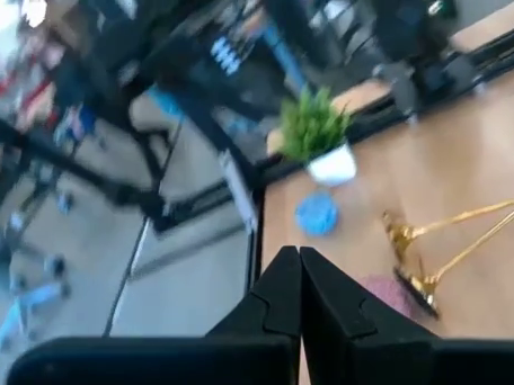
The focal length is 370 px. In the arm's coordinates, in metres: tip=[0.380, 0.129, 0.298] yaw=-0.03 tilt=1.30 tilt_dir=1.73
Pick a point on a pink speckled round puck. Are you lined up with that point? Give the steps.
Pink speckled round puck: pixel (382, 285)
Going straight down, the gripper lands: below the image
Error right in the image ≈ -0.042 m
Error up in the image ≈ 0.177 m
Image right, in the arm's axes = (cos(yaw), sin(yaw)) = (cos(-0.03), sin(-0.03)) = (1.000, -0.030)
Image up, in the arm's axes = (-sin(yaw), cos(yaw)) = (0.030, 1.000)
Move = error right × image right + error up × image up = -0.042 × (1.000, -0.030) + 0.177 × (0.030, 1.000) = (-0.037, 0.178) m
Goal = tip + move = (0.380, 0.129) + (-0.037, 0.178) = (0.343, 0.307) m
Distance to move = √((-0.037)² + 0.178²) = 0.182 m
Lined up (within 0.02 m)? 0.182 ≥ 0.02, so no
